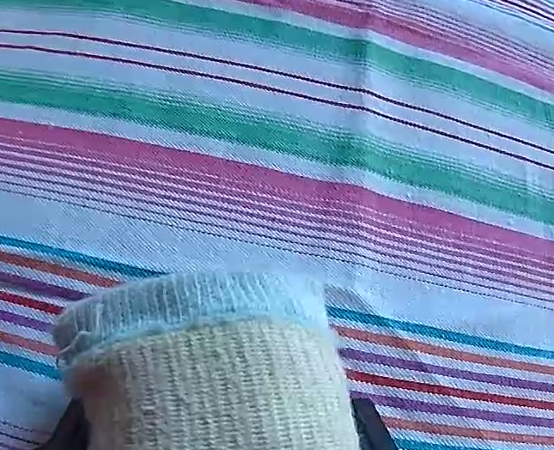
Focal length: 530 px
**Could you estimate how far pixel (539, 167) is from the camera?
A: 3.5 in
B: 4.8 in
C: 6.8 in
D: 2.5 in**
C

**At what distance from the camera does pixel (324, 45) appear?
A: 7.0 in
B: 4.9 in**
A

**Does the gap between the lens and pixel (508, 314) exceed 2.3 in?
A: Yes
B: No**
A

**Compute the depth of pixel (40, 376) in camera coordinates.
A: 4.5 in
B: 2.1 in**
A

**Give the depth of pixel (311, 220) relative to the camera.
A: 5.7 in
B: 12.2 in**
A

**Please tell me whether pixel (526, 316) or pixel (490, 123) is farther from the camera.
A: pixel (490, 123)
B: pixel (526, 316)**
A

**What distance separates pixel (490, 123) from pixel (539, 167)?
A: 0.5 in
B: 0.9 in**
B

**how far away is pixel (526, 316) from pixel (508, 314)**
0.3 in

